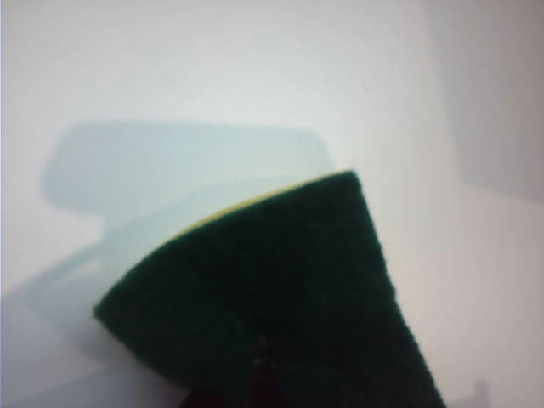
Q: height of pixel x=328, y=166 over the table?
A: 0 cm
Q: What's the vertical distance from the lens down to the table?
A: 11 cm
